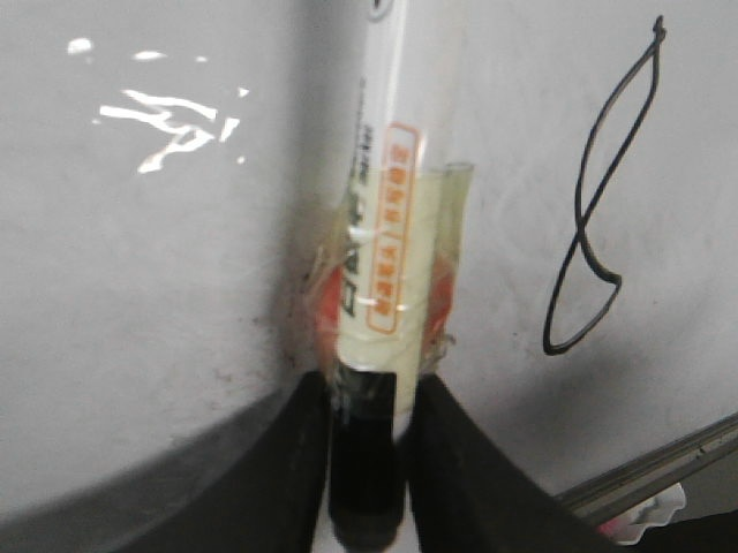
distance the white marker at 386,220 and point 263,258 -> 32 mm
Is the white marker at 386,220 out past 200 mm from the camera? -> nope
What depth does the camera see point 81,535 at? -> 62 mm
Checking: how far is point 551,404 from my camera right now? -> 184 mm
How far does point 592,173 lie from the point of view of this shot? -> 158 mm
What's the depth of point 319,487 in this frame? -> 104 mm
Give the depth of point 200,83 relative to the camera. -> 93 mm
